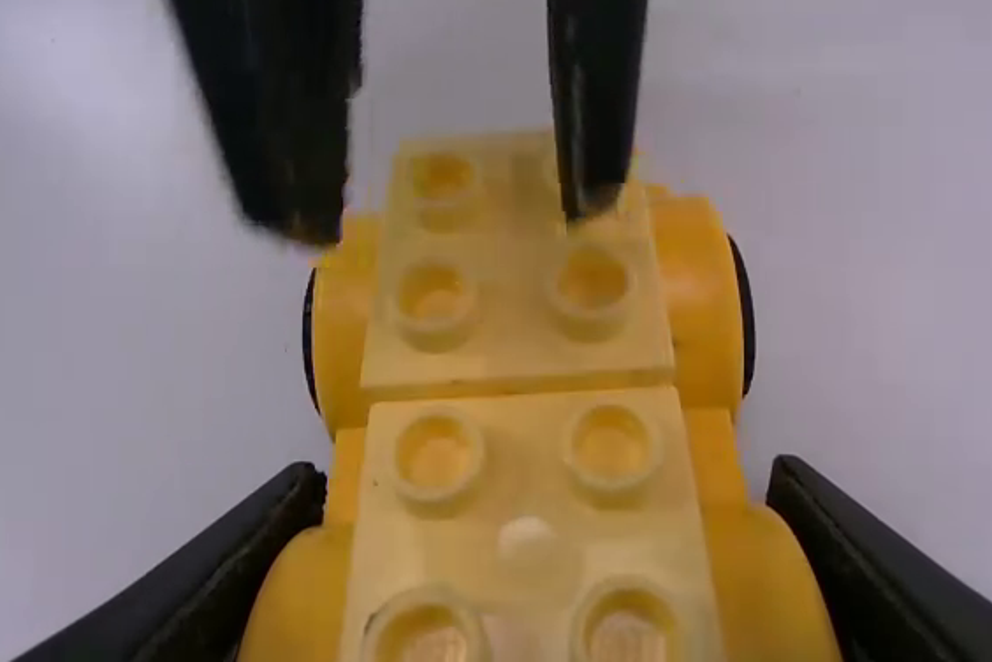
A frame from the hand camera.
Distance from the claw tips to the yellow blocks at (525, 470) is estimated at 3.3 centimeters.
